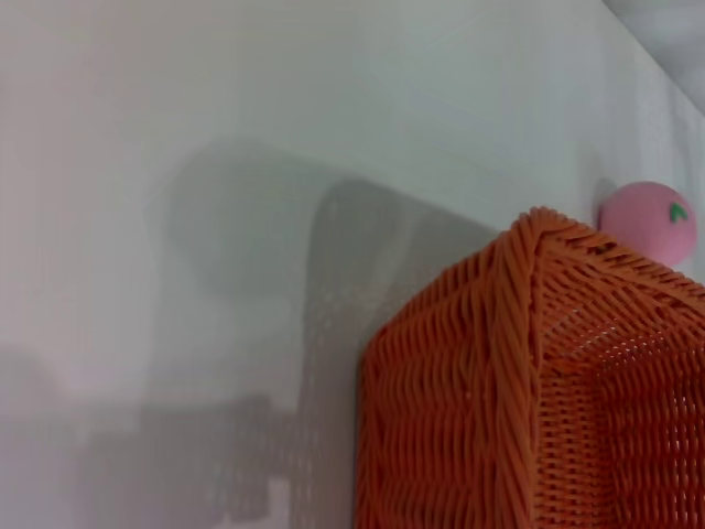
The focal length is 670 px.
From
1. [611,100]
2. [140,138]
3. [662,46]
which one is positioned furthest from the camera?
[662,46]

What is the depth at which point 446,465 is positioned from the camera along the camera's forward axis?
20.9 centimetres

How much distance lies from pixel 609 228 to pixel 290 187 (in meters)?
0.28

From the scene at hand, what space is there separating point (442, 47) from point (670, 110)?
381 mm

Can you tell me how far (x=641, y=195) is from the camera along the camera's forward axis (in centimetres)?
45.6

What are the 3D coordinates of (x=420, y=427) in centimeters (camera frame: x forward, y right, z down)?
(22.5, 2.5, 5.3)

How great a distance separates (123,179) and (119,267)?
2.8cm

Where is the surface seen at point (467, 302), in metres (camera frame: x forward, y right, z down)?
(0.217, 0.040, 0.011)

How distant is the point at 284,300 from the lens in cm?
24.6

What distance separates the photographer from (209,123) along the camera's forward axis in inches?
9.20

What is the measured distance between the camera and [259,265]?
0.24m

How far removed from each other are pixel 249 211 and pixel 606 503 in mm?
283

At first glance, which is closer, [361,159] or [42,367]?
[42,367]

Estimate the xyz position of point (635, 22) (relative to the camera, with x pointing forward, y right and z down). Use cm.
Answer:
(58.5, 25.0, -21.2)

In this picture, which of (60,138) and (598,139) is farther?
(598,139)

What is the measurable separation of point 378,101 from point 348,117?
0.081ft

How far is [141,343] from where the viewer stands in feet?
0.66

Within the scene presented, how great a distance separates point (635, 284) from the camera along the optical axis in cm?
30.3

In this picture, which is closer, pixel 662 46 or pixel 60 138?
pixel 60 138

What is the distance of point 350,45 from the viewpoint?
0.30m

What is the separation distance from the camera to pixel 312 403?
0.25 meters

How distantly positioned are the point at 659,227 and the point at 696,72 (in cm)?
29.7

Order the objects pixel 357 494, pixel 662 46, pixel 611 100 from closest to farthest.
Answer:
1. pixel 357 494
2. pixel 611 100
3. pixel 662 46
